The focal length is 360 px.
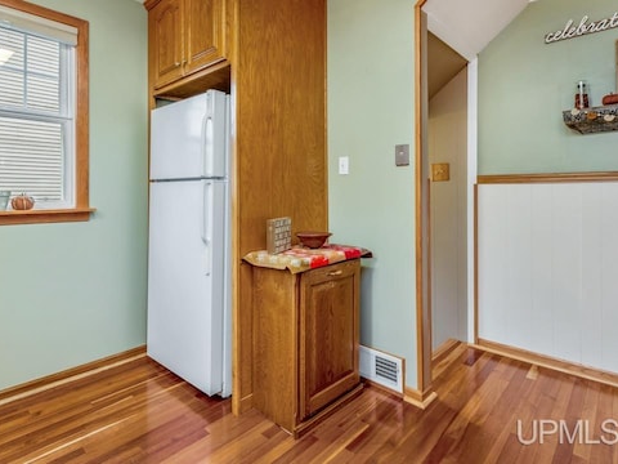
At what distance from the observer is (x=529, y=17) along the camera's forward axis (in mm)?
2687

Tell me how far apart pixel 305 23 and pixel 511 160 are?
69.9 inches

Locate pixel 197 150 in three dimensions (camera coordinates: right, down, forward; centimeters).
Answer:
(-64, -46, 199)

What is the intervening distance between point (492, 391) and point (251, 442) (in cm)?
147

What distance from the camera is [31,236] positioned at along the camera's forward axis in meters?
2.04

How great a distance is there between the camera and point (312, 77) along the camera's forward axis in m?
2.33

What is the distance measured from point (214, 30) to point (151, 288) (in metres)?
1.69

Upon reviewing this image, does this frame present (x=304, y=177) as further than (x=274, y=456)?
Yes

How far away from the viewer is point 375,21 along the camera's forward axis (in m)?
2.17

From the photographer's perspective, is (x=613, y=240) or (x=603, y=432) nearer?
(x=603, y=432)

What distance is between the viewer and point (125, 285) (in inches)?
98.0

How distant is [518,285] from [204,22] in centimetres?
277

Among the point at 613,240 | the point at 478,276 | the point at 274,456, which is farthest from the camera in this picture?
the point at 478,276

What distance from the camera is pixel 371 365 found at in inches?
89.0

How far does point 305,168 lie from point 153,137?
1048 mm

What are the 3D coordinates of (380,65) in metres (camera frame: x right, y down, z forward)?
(0.41, -0.98, 2.16)

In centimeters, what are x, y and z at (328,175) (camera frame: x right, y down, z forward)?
(13, -38, 246)

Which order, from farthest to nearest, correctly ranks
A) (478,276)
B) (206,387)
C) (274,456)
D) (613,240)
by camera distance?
(478,276), (613,240), (206,387), (274,456)

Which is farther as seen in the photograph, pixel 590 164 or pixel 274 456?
pixel 590 164

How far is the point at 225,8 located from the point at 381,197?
4.46 ft

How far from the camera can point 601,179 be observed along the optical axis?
95.8 inches

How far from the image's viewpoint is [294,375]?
1778 millimetres

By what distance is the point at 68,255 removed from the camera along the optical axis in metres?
2.20
